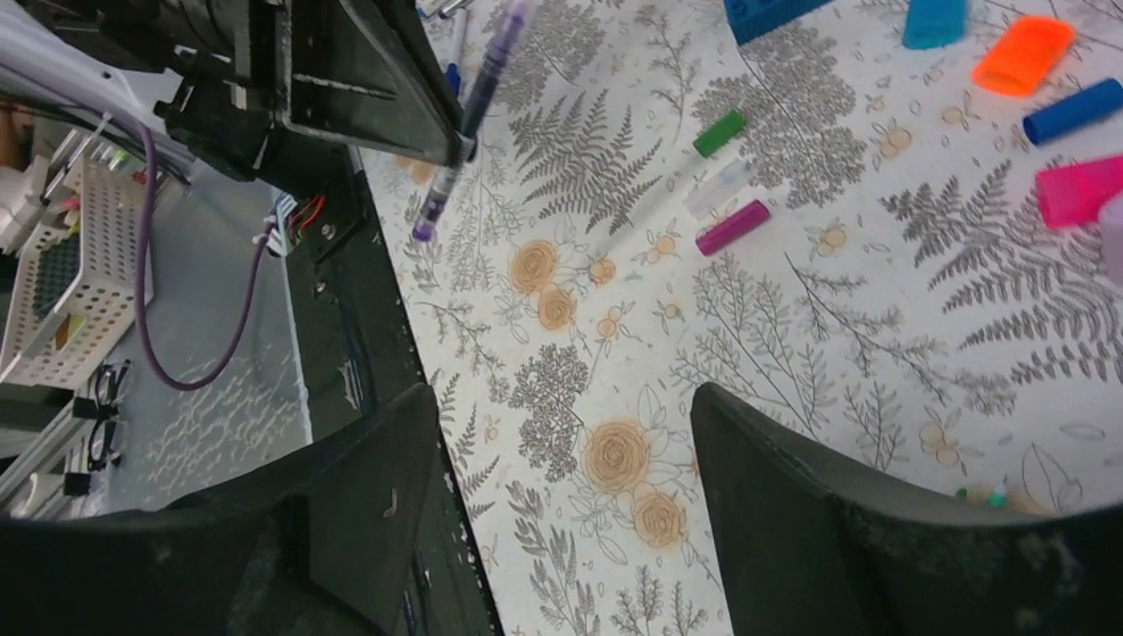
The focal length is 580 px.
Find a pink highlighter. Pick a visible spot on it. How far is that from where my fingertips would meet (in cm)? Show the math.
Where the fingertips would meet: pixel (563, 395), depth ≈ 14.9 cm
Pink highlighter: pixel (746, 219), depth ≈ 31.3 cm
Ahead = object depth − fingertip depth = 31.3 − 14.9 = 16.4 cm
Right of the fingertips ≈ 9.9 cm
Down from the fingertips ≈ -7.6 cm
Total distance = √(ahead² + right² + down²) = √(16.4² + 9.9² + (-7.6)²) = 20.6 cm
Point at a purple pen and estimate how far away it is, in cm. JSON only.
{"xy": [473, 122], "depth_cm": 24.4}
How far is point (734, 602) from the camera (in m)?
0.12
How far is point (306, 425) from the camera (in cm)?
47.6
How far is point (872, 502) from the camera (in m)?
0.07
